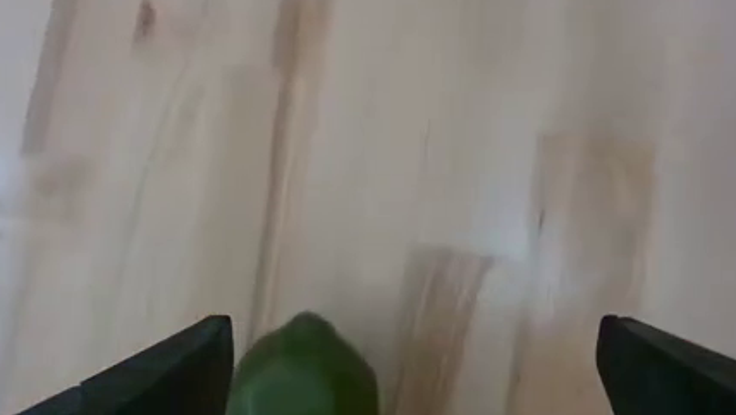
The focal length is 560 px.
What's the straight distance from the spot at (128, 186) over to the spot at (705, 367)?
[A] 155 mm
[B] 219 mm
=> B
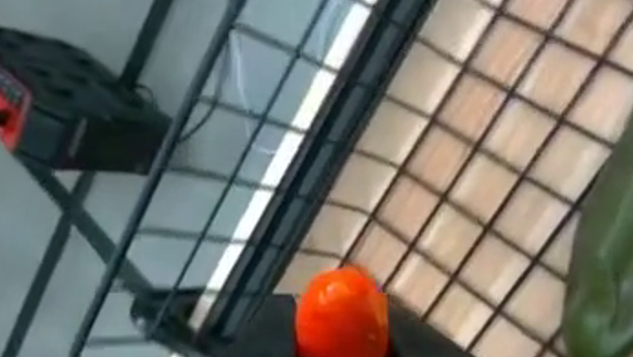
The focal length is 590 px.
What's the straight distance from the spot at (108, 143) over to the spot at (88, 110)?
[A] 55 mm
[B] 88 mm
=> B
